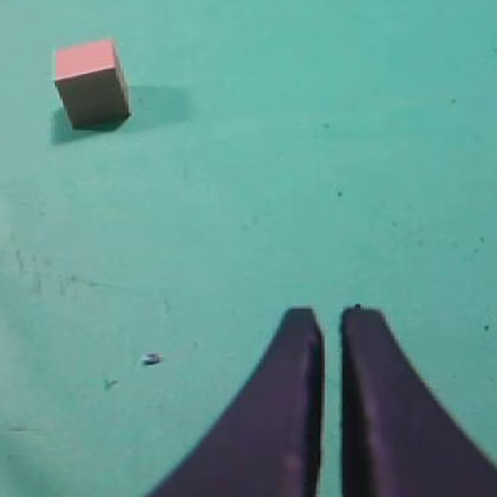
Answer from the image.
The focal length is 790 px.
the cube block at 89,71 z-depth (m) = 0.391
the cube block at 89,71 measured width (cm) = 3.2
